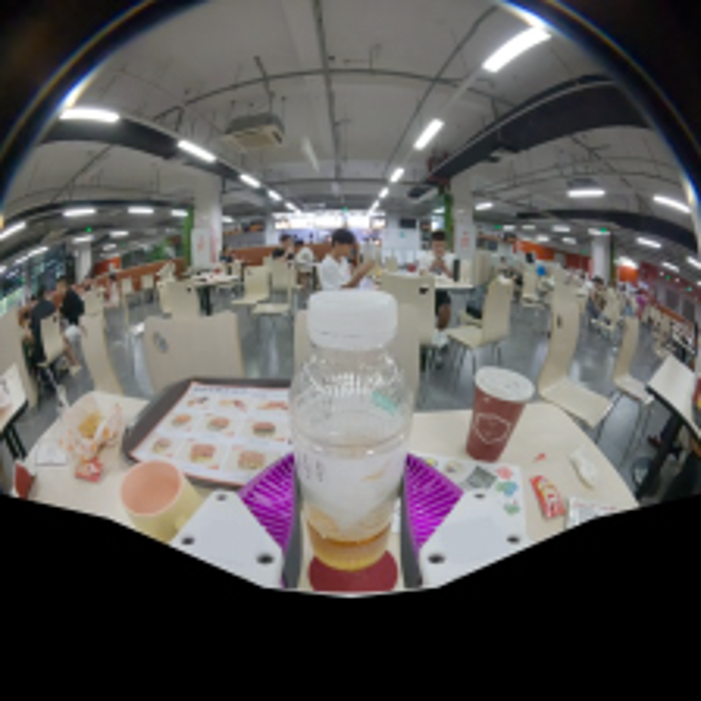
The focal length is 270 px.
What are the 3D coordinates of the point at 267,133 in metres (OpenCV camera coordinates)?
(-1.256, -3.262, 2.976)

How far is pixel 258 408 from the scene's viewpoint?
47.1cm

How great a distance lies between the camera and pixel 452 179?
561.3 cm

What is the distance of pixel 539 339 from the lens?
3399mm

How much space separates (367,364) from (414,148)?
192.79 inches

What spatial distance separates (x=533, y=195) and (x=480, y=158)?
113.83 inches

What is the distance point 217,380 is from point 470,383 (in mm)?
2201

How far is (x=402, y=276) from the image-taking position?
5.365 feet

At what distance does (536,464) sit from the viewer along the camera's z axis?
318 millimetres

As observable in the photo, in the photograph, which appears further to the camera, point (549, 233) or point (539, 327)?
point (549, 233)

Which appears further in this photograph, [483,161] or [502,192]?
[502,192]

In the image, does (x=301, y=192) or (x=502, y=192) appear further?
(x=301, y=192)

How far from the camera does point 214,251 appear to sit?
6295 mm

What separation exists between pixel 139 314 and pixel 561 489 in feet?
21.184

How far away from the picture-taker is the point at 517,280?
5193 mm

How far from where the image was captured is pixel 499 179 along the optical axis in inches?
201.40

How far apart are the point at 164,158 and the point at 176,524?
204.41 inches

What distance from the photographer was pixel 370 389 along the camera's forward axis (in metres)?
0.097

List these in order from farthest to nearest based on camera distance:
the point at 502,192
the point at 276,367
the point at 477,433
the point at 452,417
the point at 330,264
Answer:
1. the point at 502,192
2. the point at 276,367
3. the point at 330,264
4. the point at 452,417
5. the point at 477,433

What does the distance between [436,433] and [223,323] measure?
601mm

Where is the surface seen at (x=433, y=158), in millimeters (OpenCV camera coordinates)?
(1973, -4579, 5123)

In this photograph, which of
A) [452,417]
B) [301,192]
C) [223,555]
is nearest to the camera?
[223,555]

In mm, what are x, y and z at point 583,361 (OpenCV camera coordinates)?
(3066, 158, 2588)
